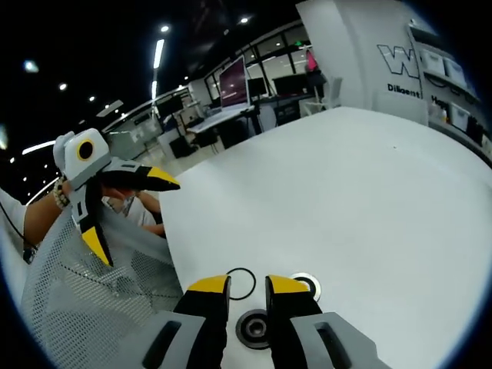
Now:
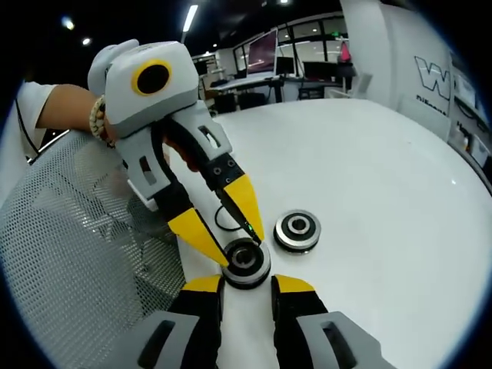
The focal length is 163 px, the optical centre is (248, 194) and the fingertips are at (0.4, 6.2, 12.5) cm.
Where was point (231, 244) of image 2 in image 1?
[244, 316]
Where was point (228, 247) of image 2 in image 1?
[242, 319]
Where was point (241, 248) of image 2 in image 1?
[253, 320]
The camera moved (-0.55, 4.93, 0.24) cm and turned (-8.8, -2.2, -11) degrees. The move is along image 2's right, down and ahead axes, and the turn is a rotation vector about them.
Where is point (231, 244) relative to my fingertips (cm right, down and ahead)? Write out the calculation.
Match in image 1: (244, 316)
Lens distortion: too large to triangulate
Depth ≈ 13.6 cm
Right of the camera = (x − centre x) × depth ÷ focal length = (231 − 248) × 13.6 ÷ 163 = -1.4 cm
Down from the camera = (y − centre y) × depth ÷ focal length = (244 − 194) × 13.6 ÷ 163 = 4.2 cm
From the fingertips = (right, down, depth) − fingertips = (-1.4, 4.2, 13.6) − (0.4, 6.2, 12.5) = (-1.8, -2.0, 1.1) cm
Is that point where the fingertips would close? no
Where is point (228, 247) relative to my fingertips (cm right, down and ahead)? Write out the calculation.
Match in image 1: (242, 319)
Lens distortion: too large to triangulate
Depth ≈ 13.5 cm
Right of the camera ≈ -1.7 cm
Down from the camera ≈ 4.6 cm
From the fingertips = (right, down, depth) − fingertips = (-1.7, 4.6, 13.5) − (0.4, 6.2, 12.5) = (-2.1, -1.6, 1.0) cm
Is that point where the fingertips would close? maybe
